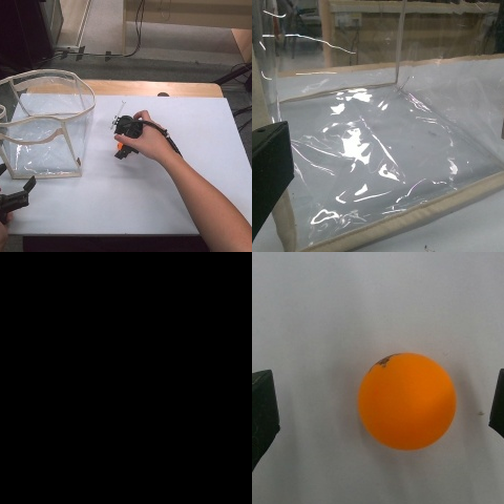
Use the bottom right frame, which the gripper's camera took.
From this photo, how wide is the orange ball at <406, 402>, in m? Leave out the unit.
0.038

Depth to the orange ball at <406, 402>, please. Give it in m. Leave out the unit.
0.087

